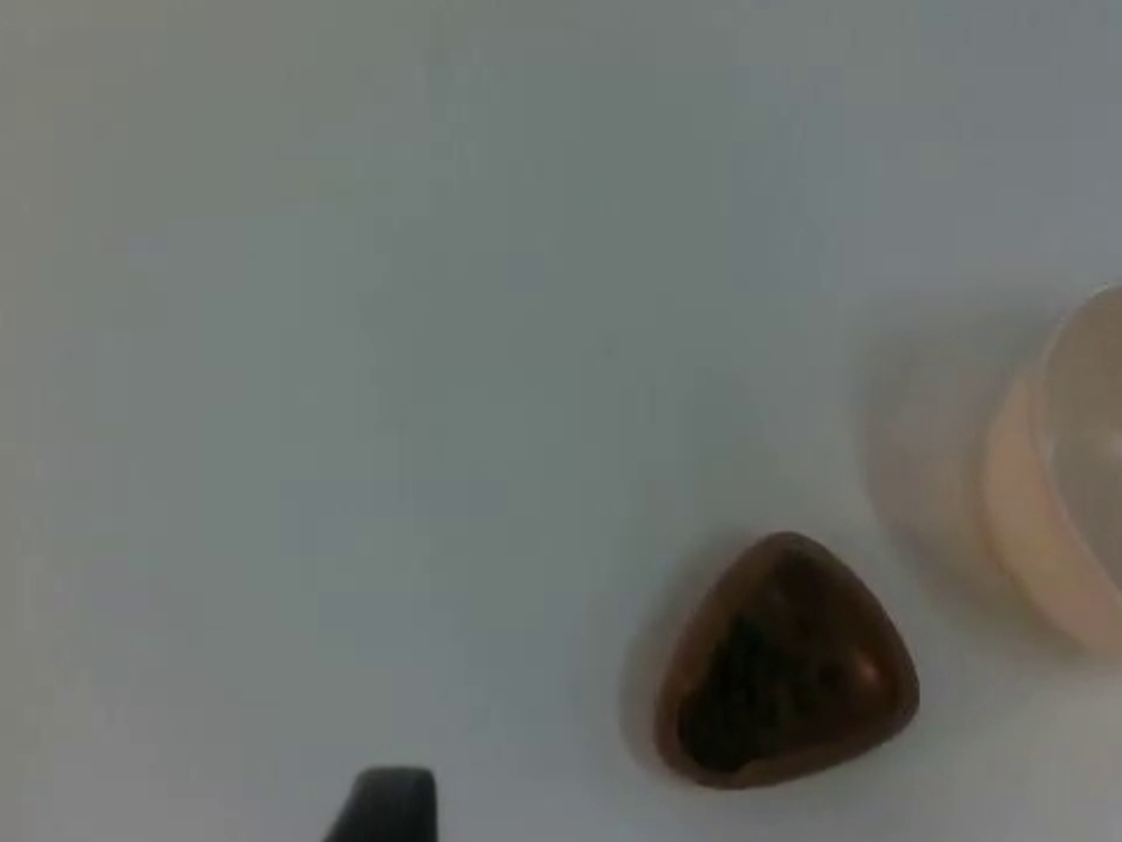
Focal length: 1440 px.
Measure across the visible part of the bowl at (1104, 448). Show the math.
Real size ≈ 12.6 cm
Opposite edges: (1102, 292), (1102, 652)
Size in pixels = 652 - 292 = 360 px
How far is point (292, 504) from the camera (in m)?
0.460
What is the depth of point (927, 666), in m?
0.507
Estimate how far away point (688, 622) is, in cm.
48.4
